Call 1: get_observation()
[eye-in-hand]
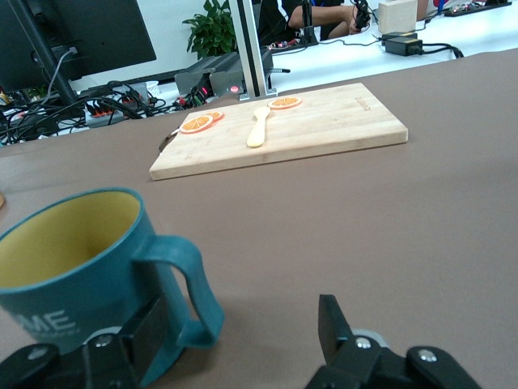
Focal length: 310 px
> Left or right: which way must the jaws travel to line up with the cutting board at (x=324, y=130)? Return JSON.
{"estimate": "right"}
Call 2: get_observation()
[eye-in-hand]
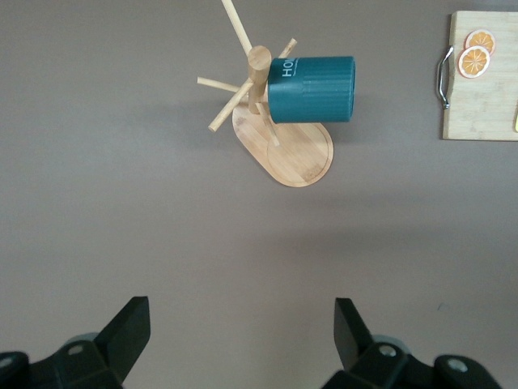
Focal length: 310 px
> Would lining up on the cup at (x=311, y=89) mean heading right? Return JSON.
{"estimate": true}
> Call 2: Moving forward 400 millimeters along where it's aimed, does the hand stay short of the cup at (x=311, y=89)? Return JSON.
{"estimate": false}
